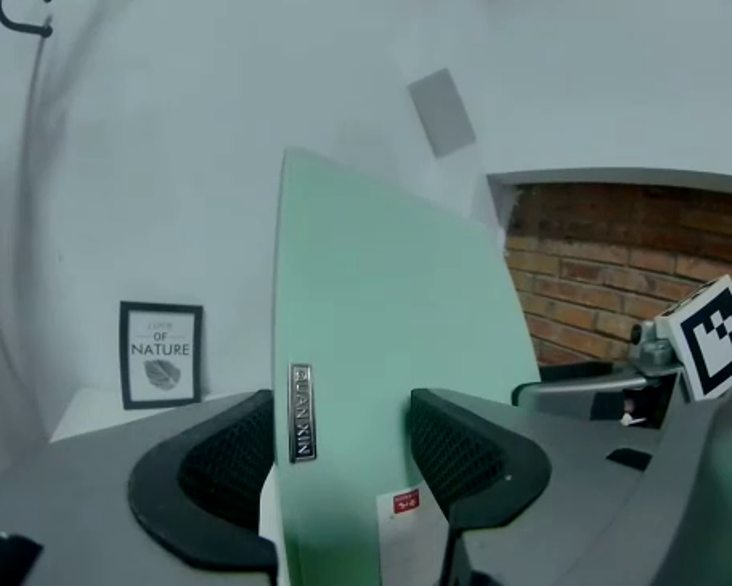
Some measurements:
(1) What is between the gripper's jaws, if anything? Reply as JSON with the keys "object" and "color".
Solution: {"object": "flat panel-like item", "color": "mint green"}
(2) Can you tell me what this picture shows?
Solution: A gripper with two black-edged jaws is at a pale green panel-like object in a white-walled room, with a small framed print on the left and a brick-lined recess on the right.
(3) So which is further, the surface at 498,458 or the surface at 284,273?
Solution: the surface at 284,273
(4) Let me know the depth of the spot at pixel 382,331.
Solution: approximately 108 mm
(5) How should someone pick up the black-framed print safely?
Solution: Hold it gently by the sides of its frame and avoid pressing on the front.
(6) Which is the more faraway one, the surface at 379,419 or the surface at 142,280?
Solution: the surface at 142,280
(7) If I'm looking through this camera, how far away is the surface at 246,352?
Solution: approximately 487 mm
